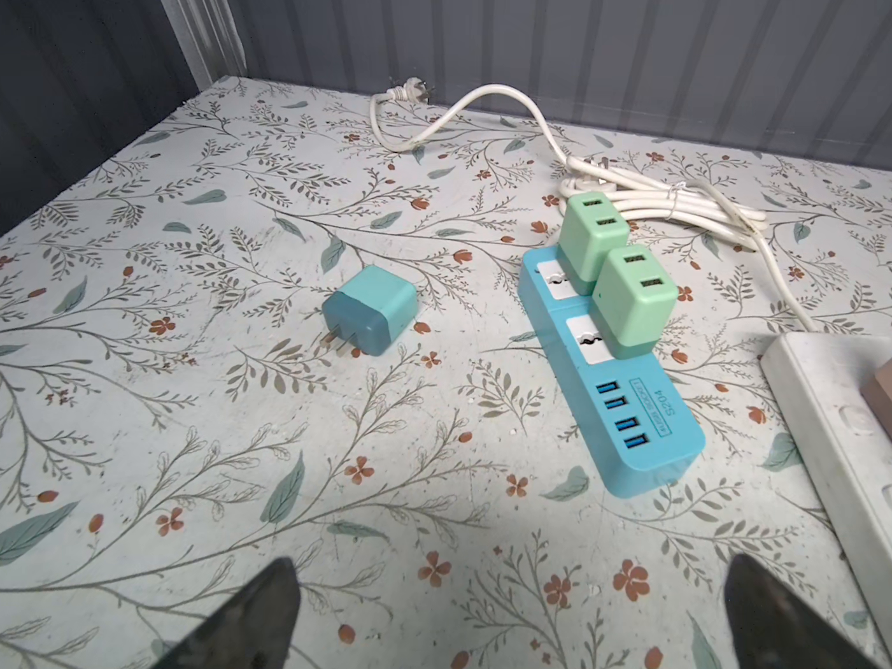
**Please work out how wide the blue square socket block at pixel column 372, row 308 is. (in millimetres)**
roughly 45 mm

